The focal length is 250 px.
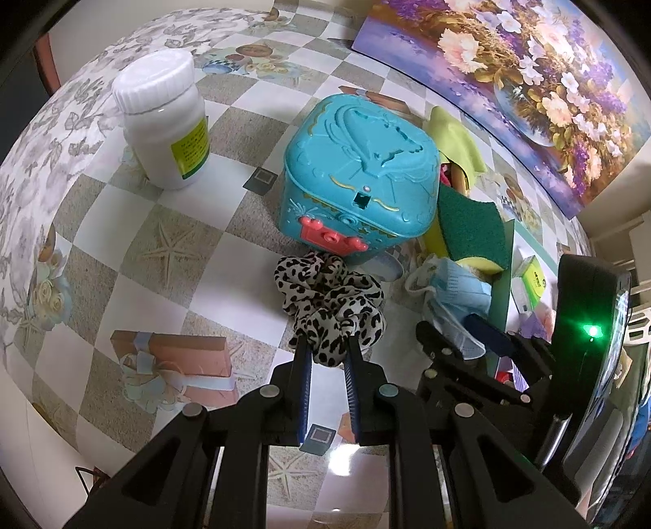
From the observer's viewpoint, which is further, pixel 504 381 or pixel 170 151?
pixel 504 381

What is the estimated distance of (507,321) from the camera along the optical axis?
0.23m

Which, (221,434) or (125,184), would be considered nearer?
(221,434)

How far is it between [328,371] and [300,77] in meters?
0.32

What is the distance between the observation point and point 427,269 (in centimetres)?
18.7

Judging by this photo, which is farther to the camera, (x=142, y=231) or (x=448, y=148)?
(x=448, y=148)

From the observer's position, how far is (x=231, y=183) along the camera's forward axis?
0.589ft

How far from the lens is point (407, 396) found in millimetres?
75

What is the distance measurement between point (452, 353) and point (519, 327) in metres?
0.17

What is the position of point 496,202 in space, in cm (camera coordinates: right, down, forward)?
(23.3, -10.5, 26.7)

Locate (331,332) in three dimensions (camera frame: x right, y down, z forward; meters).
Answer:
(0.003, 0.024, 0.114)

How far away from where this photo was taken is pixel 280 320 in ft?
0.55

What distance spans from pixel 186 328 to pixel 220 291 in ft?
0.12

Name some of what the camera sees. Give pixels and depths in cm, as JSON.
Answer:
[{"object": "scrunchie", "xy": [331, 303], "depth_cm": 13.4}]

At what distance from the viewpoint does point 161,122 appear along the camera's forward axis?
0.10 meters

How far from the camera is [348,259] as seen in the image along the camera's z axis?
0.17 m

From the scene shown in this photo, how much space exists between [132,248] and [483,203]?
32.2 cm

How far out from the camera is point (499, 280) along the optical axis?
0.22 m
